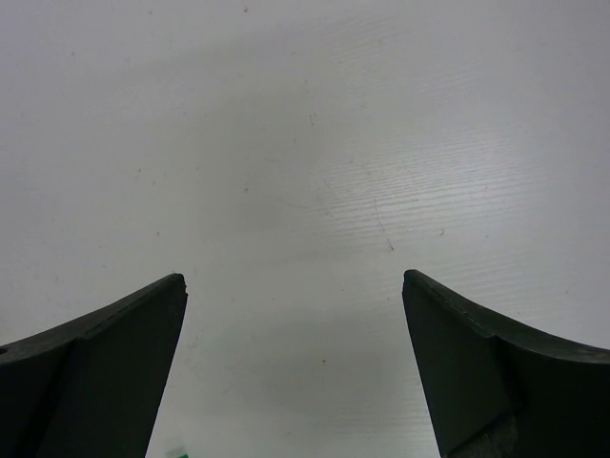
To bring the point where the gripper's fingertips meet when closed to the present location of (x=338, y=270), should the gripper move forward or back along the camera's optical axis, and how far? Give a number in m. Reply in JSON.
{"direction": "forward", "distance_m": 0.138}

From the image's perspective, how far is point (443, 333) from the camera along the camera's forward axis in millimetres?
104

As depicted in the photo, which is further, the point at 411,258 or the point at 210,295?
the point at 210,295

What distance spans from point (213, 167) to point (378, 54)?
16.0cm

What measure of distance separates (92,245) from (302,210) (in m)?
0.195

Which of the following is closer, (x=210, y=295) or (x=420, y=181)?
(x=420, y=181)

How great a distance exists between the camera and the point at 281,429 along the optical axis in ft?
0.947

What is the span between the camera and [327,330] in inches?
11.26

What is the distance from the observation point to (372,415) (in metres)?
0.275

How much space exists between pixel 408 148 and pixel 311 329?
6.13 inches

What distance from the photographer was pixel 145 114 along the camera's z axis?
1.089ft

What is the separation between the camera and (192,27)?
0.328 m

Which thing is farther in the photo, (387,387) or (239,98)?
(239,98)

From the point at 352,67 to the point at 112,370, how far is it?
0.895ft

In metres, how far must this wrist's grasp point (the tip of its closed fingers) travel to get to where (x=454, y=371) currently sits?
0.070

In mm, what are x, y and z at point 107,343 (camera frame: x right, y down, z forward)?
(-49, 28, 92)

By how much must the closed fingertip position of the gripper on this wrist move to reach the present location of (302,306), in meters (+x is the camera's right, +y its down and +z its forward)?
(0.002, 0.039, 0.142)

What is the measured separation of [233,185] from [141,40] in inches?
6.50

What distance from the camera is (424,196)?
27.7 cm

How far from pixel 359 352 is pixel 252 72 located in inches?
9.45

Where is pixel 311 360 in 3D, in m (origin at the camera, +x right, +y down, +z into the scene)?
(0.003, 0.098, 0.287)

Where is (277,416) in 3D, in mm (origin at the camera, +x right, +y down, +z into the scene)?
(-23, 143, 290)

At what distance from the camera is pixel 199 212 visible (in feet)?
1.032

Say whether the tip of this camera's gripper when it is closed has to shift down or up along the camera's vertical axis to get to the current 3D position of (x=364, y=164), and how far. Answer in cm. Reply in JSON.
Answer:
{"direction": "up", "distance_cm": 7.0}

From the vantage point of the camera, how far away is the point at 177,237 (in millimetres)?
317
